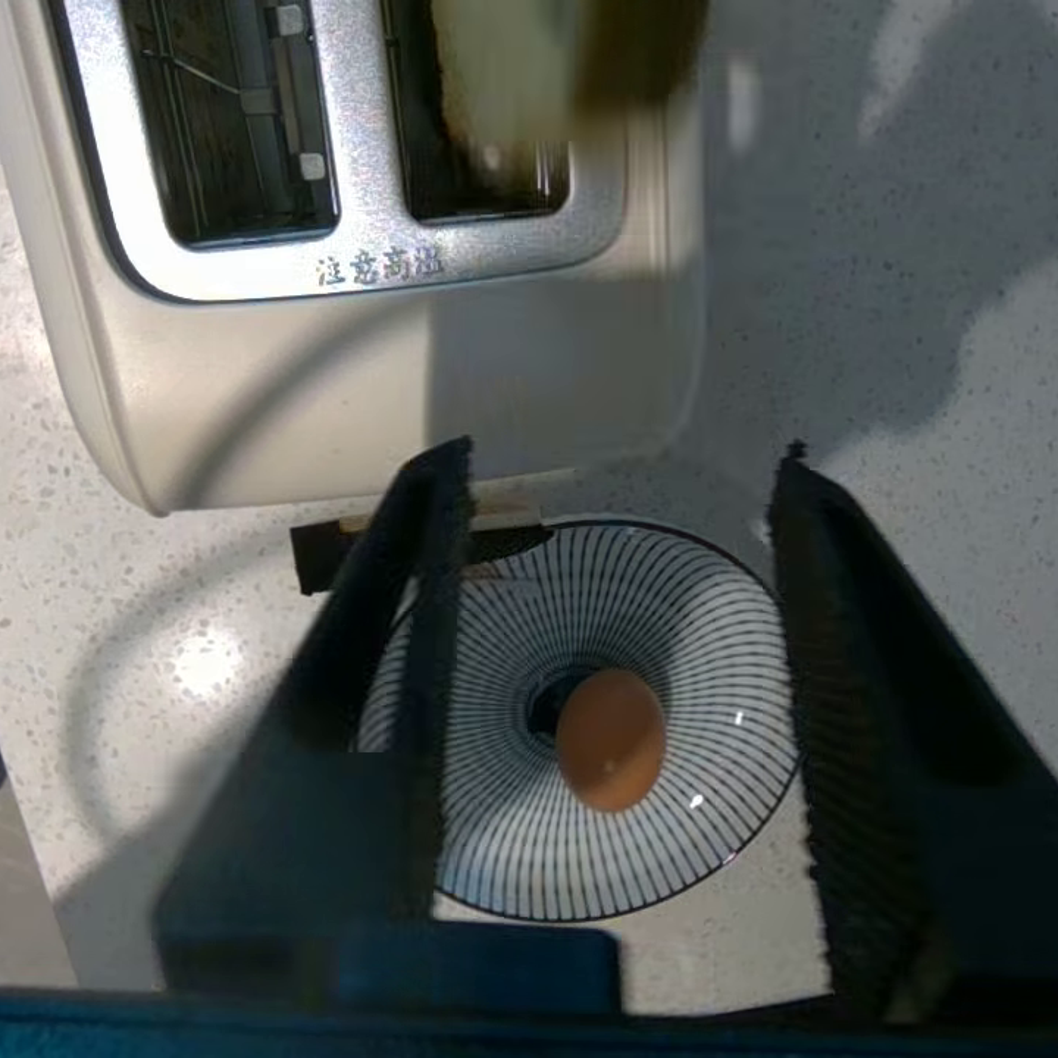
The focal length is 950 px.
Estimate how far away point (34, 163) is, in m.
0.150
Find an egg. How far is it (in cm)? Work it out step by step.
Position in the image: (609, 741)
Edges: (611, 669), (611, 811)
Apparent span = 811 - 669 = 142 px
Actual span: about 5.3 cm
Depth = focal length * actual span / apparent span = 950 * 5.3 / 142 = 35.5 cm
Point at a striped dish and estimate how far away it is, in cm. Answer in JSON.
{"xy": [469, 825], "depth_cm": 37.8}
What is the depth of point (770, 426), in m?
0.377
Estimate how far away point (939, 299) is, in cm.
36.9
